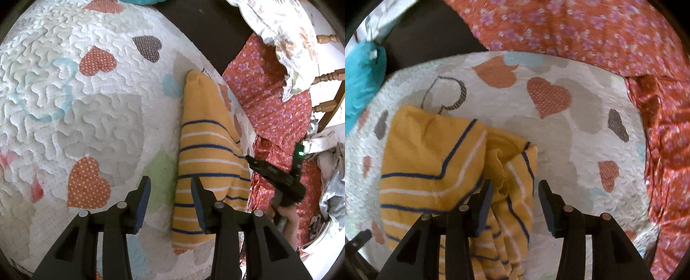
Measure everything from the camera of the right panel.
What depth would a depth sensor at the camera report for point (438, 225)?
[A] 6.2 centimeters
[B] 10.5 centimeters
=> [A]
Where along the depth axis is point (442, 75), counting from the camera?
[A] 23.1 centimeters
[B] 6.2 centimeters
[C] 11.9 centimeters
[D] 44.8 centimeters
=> [A]
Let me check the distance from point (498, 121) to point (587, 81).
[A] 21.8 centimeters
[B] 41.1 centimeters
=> [A]
